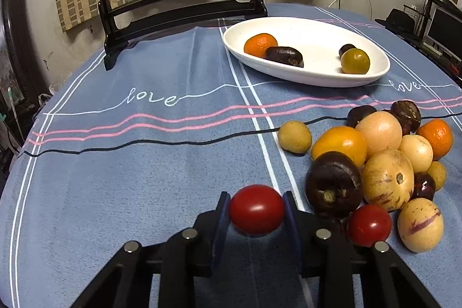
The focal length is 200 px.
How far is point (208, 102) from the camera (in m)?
0.198
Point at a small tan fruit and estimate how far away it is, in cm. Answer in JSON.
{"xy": [295, 137], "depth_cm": 14.8}
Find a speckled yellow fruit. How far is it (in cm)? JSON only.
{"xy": [388, 179], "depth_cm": 10.8}
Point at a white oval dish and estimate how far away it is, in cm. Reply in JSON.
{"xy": [320, 74], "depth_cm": 17.8}
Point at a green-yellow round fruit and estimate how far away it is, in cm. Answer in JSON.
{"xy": [355, 61], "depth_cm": 20.3}
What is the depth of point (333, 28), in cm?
32.1
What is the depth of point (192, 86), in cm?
21.8
